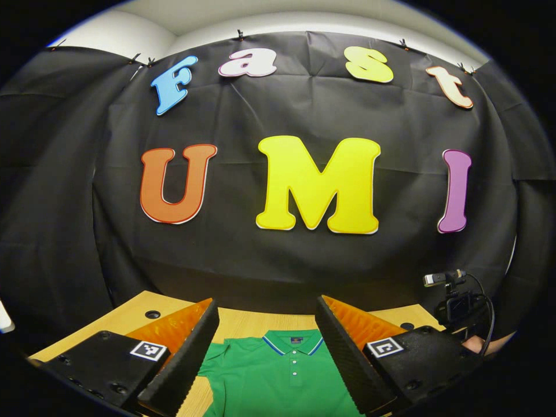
- The collar at column 292, row 343 — depth? Roughly is fine.
- 0.34m.
- What is the distance between the camera and the spot at pixel column 281, row 73? Roughly is fine.
- 0.43m.
- distance camera the spot at pixel column 187, row 123
Roughly is fine.
- 0.48m.
- Estimate the true distance between the spot at pixel column 281, row 73 and the collar at column 292, row 343. Roughly is fine.
- 0.86m.
- i need the depth for the spot at pixel column 185, row 136
Roughly is fine.
- 0.48m.
